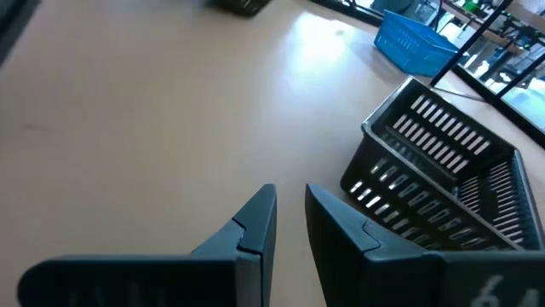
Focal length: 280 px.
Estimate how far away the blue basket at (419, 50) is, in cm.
46.8
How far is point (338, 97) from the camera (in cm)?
29.0
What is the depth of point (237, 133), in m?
0.19
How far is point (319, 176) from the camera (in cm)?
19.1
